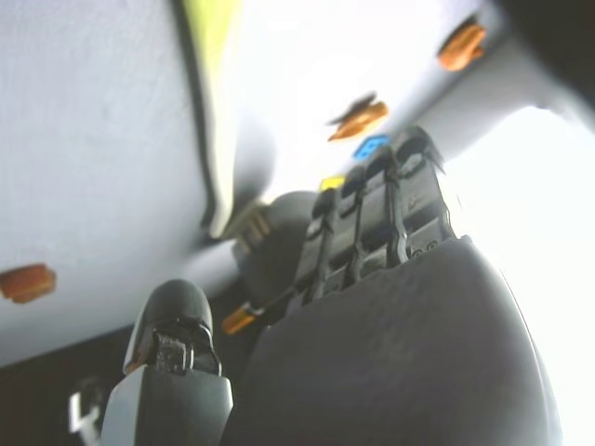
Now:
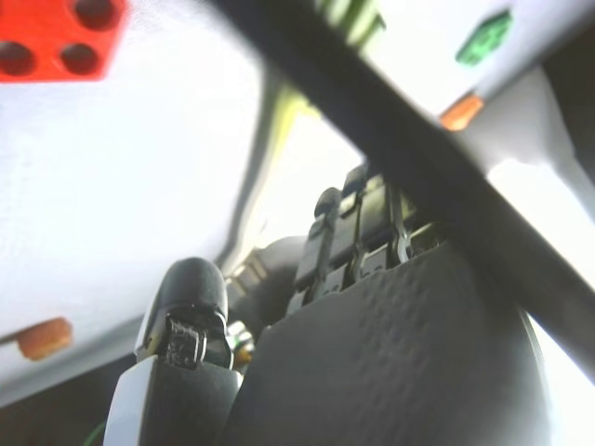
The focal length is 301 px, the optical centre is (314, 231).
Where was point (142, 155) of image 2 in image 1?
[47, 63]
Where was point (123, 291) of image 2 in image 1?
[104, 243]
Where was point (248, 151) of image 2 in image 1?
[183, 72]
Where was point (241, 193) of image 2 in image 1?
[197, 131]
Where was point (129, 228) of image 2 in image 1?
[74, 161]
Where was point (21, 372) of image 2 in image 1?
[30, 323]
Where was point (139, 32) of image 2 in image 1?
out of view
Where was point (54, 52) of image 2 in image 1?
out of view
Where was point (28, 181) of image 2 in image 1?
out of view
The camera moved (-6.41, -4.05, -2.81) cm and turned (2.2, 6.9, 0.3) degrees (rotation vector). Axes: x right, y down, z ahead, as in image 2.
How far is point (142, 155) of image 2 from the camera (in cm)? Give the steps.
In image 1: (47, 63)
Lens distortion: too large to triangulate
Estimated depth ≈ 16.9 cm
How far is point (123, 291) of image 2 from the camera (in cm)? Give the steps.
In image 1: (104, 243)
Lens distortion: small
With the camera's turn undone = (104, 243) rotated by (-2.2, -6.9, -0.3) degrees = (44, 258)
Shift in x = 44 - 123 = -79 px
Pixels from centre = 44 - 314 = -270 px
Depth = (focal length · move right - pixels from centre · move ahead) / shift = (301 · (-6.41) - (-270) · (-2.81)) / (-79) = (-1929.41 - 758.7) / (-79) = -2688.11 / (-79) = 34.0 cm
